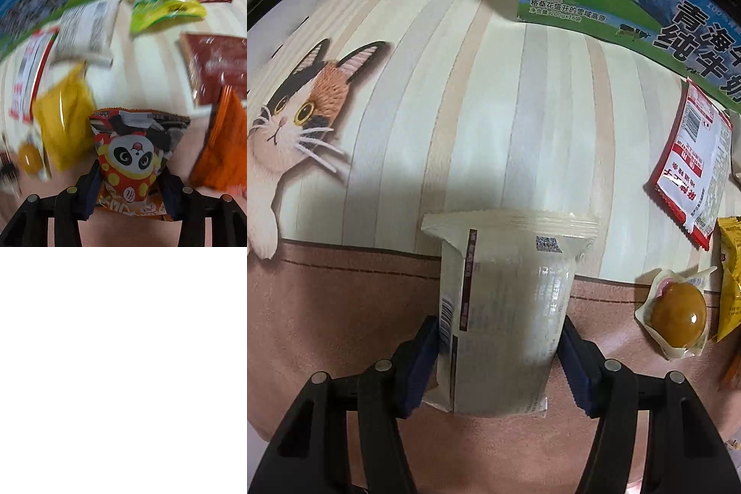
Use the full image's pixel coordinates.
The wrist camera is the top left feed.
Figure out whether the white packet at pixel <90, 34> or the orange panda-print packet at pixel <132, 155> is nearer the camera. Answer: the orange panda-print packet
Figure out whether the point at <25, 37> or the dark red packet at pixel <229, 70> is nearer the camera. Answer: the dark red packet at pixel <229, 70>
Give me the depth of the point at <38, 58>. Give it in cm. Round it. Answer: approximately 14 cm
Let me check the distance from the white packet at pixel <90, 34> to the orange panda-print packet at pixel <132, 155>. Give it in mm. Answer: approximately 123 mm
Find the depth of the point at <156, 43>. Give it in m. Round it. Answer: approximately 0.11 m
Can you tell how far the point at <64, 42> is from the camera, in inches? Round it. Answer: approximately 5 in
